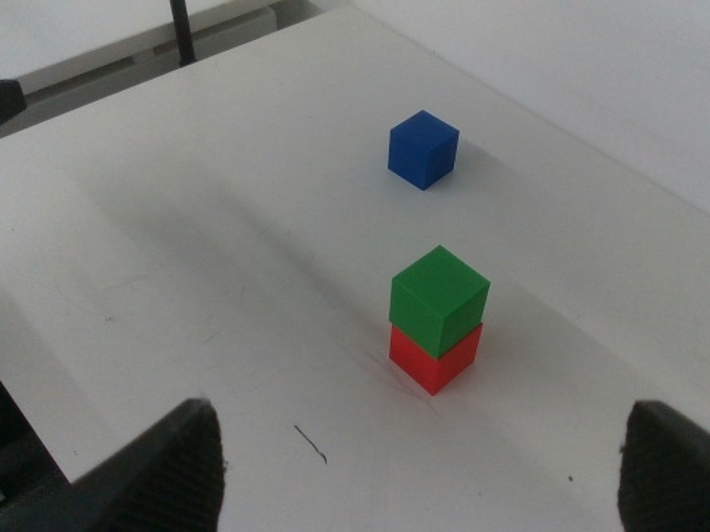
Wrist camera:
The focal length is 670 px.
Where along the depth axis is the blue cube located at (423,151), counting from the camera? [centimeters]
65.0 cm.
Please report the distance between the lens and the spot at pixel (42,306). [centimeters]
58.8 cm.
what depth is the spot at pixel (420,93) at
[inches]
30.9 in.
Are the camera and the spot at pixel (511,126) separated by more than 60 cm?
Yep.
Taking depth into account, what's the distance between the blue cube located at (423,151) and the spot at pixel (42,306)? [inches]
14.5 in.
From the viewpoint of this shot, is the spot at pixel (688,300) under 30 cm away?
Nope.
